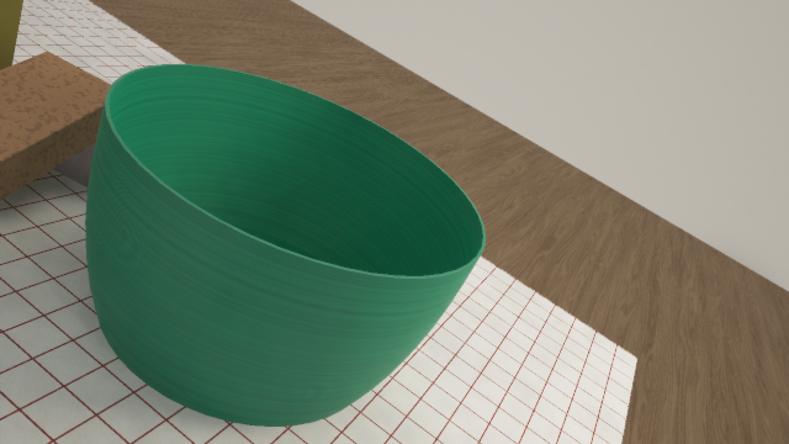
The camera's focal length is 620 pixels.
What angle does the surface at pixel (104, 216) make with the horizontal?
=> 85 degrees.
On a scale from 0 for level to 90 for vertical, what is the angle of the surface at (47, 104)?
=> 13 degrees.
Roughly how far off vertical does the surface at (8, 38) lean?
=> 0 degrees.
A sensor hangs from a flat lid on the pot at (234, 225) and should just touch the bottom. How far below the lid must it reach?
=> 10.8 centimetres.
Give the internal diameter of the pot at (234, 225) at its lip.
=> 20.6 centimetres.
